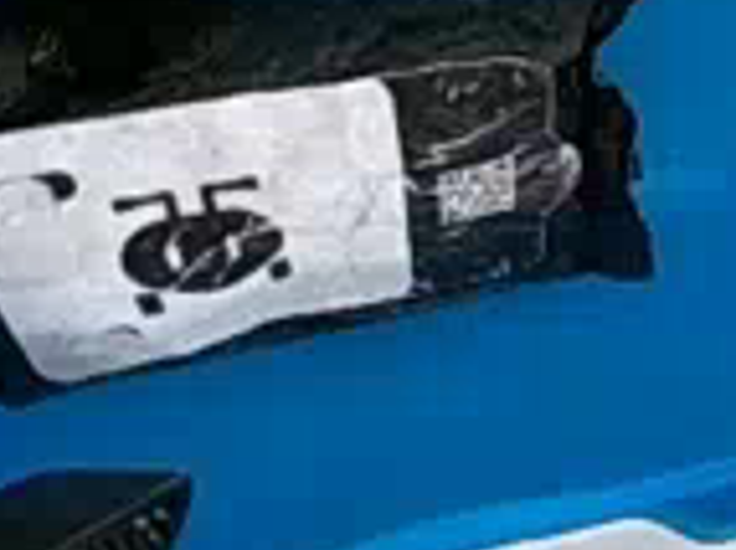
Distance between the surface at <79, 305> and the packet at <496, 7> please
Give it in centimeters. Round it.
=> About 8 cm
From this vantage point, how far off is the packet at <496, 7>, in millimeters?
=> About 182 mm
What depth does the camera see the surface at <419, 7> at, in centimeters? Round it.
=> About 18 cm
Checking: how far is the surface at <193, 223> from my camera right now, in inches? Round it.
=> About 7 in
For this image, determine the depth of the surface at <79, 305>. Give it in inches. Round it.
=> About 8 in
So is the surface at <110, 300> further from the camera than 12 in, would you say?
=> Nope
